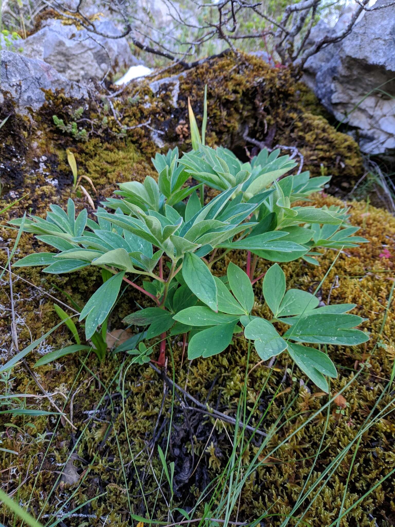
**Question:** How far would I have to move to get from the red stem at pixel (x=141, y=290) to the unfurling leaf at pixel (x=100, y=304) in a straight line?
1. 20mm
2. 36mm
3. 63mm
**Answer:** 3

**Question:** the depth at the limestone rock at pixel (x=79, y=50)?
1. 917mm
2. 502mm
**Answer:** 1

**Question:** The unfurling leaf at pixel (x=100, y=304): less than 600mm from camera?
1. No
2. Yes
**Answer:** 2

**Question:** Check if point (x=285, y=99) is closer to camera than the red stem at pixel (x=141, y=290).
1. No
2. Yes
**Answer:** 1

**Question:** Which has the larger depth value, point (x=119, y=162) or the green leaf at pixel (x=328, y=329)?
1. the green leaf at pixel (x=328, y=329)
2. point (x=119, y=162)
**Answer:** 2

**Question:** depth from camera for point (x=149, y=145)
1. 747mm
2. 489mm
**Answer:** 1

